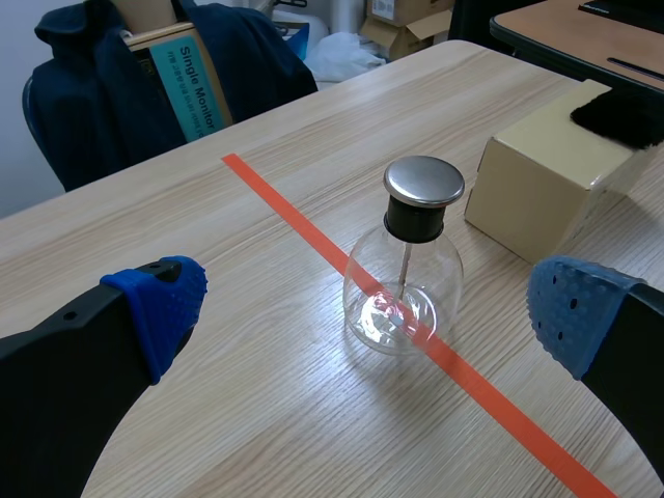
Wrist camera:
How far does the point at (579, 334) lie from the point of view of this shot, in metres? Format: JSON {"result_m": 0.092}
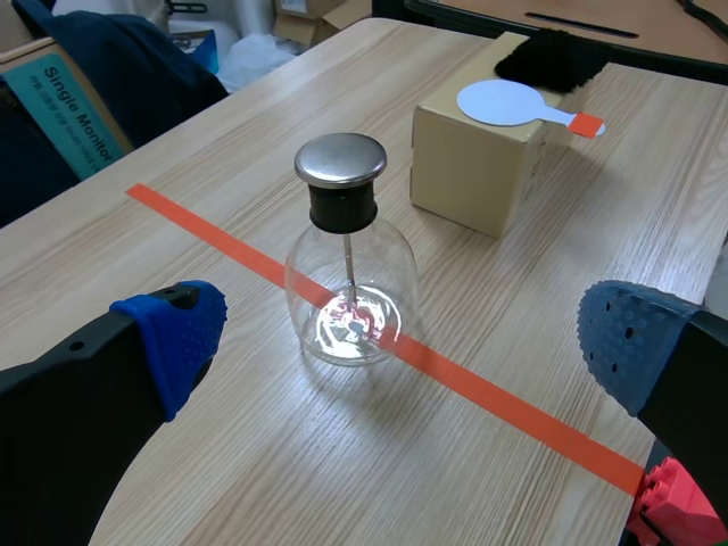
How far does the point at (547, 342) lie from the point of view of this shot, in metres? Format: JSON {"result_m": 0.333}
